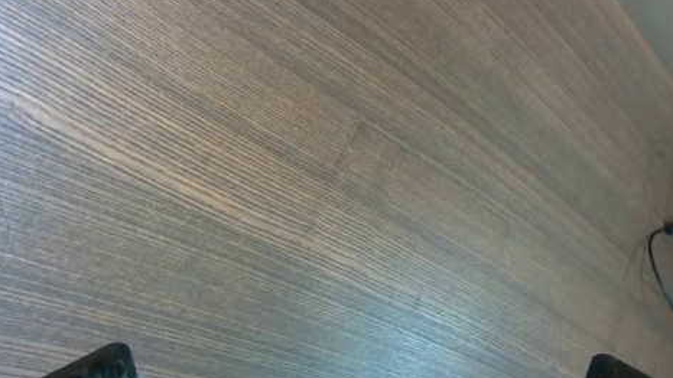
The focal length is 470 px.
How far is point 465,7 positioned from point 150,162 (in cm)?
26.1

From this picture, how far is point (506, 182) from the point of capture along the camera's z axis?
38.6cm

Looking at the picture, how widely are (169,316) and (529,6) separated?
14.76 inches

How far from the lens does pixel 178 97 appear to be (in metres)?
0.260

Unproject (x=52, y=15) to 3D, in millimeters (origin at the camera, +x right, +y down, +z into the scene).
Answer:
(-134, -82, 233)

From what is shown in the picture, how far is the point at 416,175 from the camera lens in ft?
1.114

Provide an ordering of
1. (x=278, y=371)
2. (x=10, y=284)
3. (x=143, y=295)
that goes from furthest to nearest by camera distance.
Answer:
1. (x=278, y=371)
2. (x=143, y=295)
3. (x=10, y=284)

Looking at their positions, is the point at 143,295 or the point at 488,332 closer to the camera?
the point at 143,295

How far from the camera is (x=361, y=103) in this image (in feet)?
1.040

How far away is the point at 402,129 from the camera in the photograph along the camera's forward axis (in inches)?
13.12

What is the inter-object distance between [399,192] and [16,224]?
8.69 inches

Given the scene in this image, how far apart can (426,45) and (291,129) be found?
0.129m

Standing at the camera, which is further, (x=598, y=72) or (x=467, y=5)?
(x=598, y=72)

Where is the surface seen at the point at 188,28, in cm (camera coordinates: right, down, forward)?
(-8.0, -8.7, 26.3)

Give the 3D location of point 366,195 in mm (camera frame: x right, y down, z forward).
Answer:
(20, 5, 317)

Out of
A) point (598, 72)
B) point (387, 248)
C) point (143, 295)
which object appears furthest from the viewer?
point (598, 72)

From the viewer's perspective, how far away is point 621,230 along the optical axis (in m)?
0.474

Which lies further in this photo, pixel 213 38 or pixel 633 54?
pixel 633 54

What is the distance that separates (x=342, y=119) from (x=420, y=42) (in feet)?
0.295

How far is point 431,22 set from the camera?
34.7 cm

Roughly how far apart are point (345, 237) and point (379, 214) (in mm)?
30

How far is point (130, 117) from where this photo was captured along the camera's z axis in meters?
0.248

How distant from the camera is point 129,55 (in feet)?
0.815
